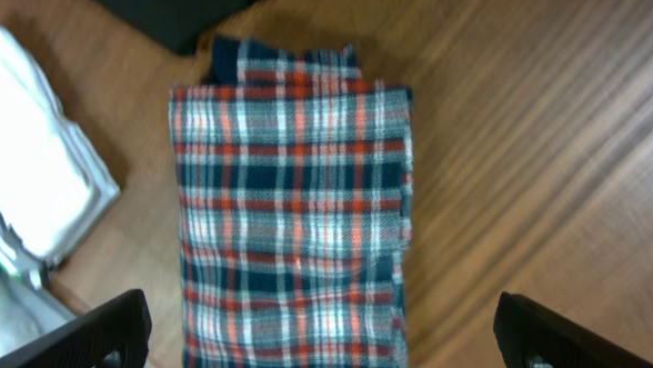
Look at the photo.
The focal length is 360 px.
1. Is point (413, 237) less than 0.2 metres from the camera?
No.
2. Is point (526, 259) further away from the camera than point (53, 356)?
Yes.
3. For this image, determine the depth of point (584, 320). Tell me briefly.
About 0.244 metres.
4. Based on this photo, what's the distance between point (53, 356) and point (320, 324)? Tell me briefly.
About 0.212 metres apart.
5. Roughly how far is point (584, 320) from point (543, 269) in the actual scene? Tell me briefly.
approx 0.044 metres
